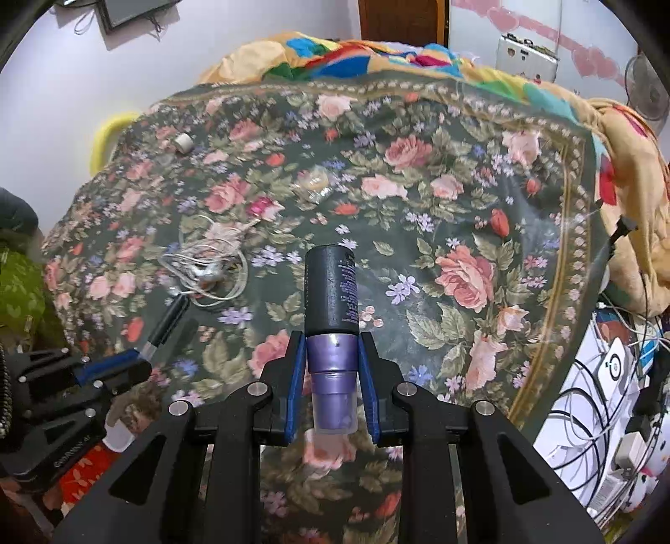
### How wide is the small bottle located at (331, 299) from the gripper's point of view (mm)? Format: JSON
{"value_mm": 22}

